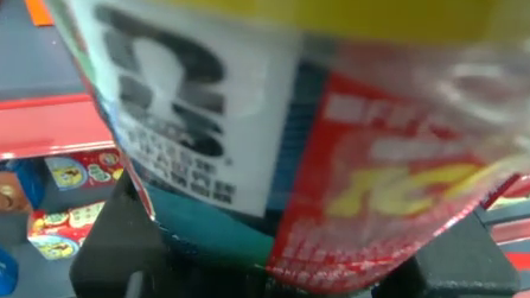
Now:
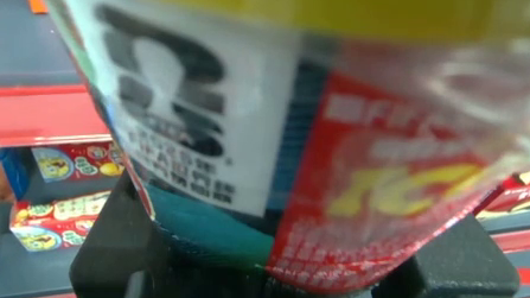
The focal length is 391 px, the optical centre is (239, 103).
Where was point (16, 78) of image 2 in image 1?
[21, 91]
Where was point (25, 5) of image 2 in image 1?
[27, 18]
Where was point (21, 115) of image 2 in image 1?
[29, 127]
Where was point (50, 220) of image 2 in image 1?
[66, 228]
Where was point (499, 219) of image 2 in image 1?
[518, 204]
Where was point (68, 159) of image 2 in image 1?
[81, 167]
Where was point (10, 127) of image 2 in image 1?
[18, 140]
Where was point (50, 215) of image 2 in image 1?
[66, 223]
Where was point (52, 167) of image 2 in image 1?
[66, 176]
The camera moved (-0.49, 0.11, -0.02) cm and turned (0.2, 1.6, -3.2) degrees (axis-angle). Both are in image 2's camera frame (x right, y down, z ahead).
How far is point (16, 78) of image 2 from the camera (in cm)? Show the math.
In image 1: (21, 91)
Lens distortion: small
Without the rotation = (21, 91) rotated by (-0.2, -1.6, 3.2) degrees = (7, 80)
Disparity in x = 7 - 16 = -9 px, too small to triangulate
Estimated depth: about 25.0 cm
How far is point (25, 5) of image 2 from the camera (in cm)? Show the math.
In image 1: (27, 18)
Lens distortion: small
Without the rotation = (27, 18) rotated by (-0.2, -1.6, 3.2) degrees = (18, 6)
Disparity in x = 18 - 25 = -7 px, too small to triangulate
Estimated depth: about 29.7 cm
